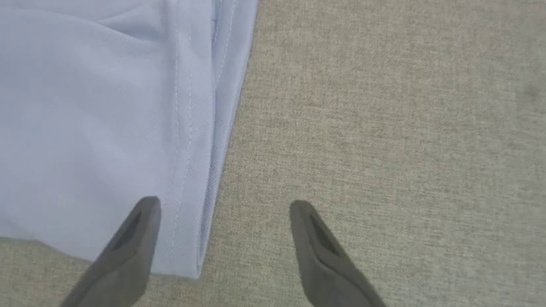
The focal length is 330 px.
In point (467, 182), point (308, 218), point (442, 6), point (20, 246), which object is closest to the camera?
point (308, 218)

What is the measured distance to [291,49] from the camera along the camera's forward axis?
0.167 meters

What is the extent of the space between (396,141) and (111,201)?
0.128 m

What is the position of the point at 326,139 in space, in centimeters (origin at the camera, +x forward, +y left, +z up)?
(15.4, -2.4, 0.6)

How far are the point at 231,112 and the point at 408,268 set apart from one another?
0.325 feet

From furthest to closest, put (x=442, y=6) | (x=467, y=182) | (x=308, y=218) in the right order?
(x=442, y=6) → (x=467, y=182) → (x=308, y=218)

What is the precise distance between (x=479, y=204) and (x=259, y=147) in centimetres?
9.5

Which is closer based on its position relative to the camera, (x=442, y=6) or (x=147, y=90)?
(x=147, y=90)

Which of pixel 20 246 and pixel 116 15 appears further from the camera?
pixel 116 15

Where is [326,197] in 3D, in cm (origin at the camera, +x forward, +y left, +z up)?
(14.6, -2.2, -1.9)

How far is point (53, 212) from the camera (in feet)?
0.429

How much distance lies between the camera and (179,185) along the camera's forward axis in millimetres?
135

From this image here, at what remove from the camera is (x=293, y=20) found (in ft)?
0.568

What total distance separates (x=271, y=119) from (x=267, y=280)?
71 millimetres

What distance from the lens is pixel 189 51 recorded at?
6.03 inches

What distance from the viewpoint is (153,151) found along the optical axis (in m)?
0.141

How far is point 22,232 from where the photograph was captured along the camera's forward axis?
0.422ft

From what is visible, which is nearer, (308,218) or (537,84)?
(308,218)

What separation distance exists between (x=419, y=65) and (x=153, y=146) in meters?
0.129

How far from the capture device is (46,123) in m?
0.143

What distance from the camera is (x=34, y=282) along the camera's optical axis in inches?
4.91

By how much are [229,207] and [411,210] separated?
7.7 cm

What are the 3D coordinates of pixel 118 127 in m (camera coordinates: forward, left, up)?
(0.144, 0.071, 0.012)
